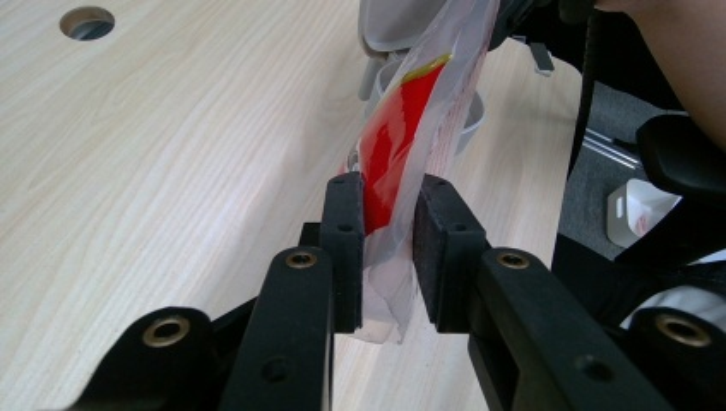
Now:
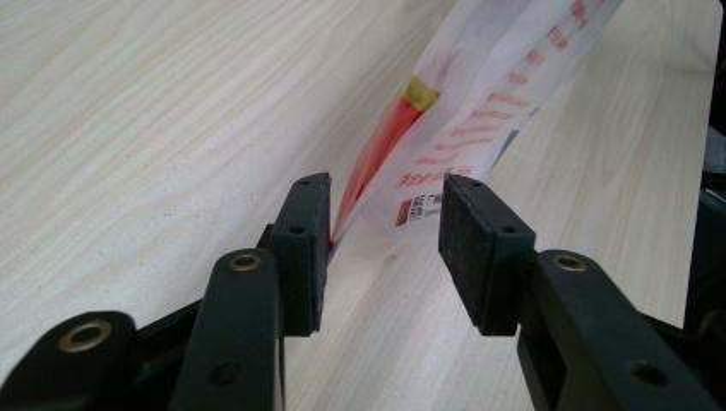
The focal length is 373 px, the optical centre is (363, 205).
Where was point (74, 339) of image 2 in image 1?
on the gripper
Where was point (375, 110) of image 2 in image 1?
hidden
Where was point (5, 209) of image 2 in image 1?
out of view
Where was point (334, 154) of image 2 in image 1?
hidden
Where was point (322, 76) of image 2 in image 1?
[243, 259]
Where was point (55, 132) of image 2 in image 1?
[53, 368]
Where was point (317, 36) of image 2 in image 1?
[236, 221]
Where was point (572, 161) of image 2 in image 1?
hidden
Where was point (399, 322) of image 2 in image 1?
out of view
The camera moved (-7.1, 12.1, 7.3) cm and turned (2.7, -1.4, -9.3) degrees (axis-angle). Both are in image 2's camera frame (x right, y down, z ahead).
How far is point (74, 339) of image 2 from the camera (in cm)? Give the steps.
Same point in image 1: it moves with the camera, so can't triangulate
Depth ~ 5.5 cm
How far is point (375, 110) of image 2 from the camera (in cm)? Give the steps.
Same point in image 1: hidden, so can't triangulate
Depth ~ 22.4 cm
